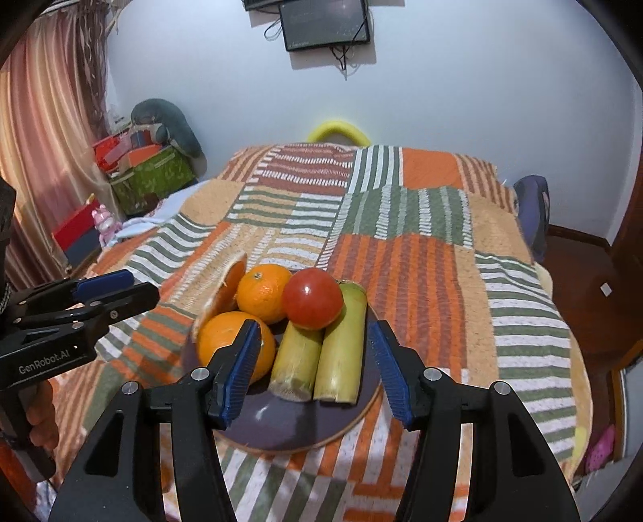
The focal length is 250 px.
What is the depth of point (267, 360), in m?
0.189
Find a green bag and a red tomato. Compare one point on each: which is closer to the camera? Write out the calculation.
Green bag: pixel (166, 173), depth ≈ 127.2 cm
Red tomato: pixel (311, 298), depth ≈ 18.4 cm
Compare the depths: 18.4 < 127.2
Answer: red tomato
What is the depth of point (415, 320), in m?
0.233
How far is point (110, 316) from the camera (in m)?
0.106
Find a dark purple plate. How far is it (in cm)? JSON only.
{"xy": [271, 425], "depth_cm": 17.4}
